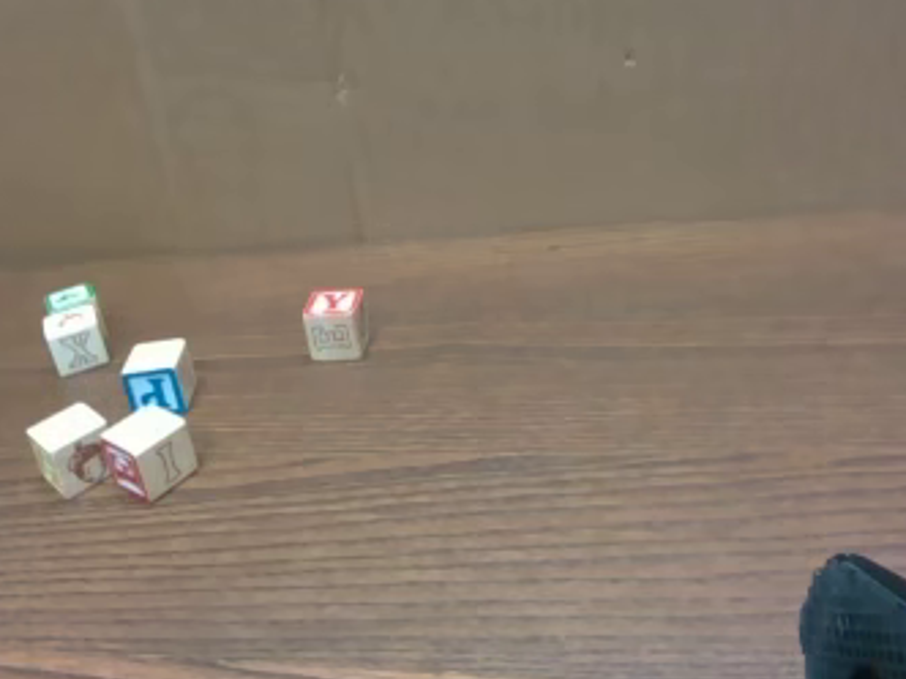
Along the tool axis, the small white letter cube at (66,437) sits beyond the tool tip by 11.0 in.
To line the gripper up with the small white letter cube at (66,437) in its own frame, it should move 6.1 in left and 7.0 in down.
